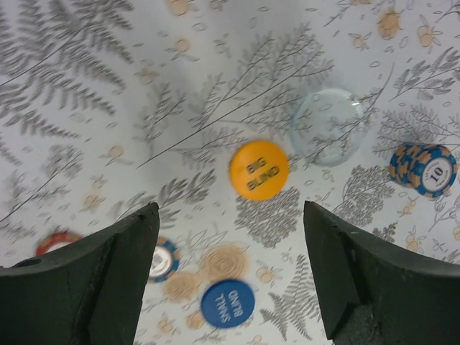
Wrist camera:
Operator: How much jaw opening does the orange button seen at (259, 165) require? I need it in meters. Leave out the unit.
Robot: 0.049
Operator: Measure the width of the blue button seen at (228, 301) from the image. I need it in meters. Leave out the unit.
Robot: 0.048
